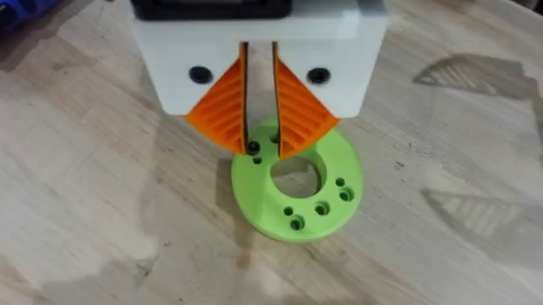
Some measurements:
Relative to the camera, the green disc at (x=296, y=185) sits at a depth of 21.9 cm.
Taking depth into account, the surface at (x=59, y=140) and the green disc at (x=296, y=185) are 17.4 cm apart.
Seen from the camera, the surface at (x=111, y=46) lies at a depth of 26.1 cm.
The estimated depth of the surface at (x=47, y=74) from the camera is 24.6 cm.
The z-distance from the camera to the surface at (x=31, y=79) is 24.3 cm.
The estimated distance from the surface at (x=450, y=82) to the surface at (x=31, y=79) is 34.5 cm.
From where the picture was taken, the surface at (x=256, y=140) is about 20.4 cm away.
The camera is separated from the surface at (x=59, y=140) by 22.4 cm.
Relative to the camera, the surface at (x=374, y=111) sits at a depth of 25.2 cm.
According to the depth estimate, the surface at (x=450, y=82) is 26.8 cm from the camera.
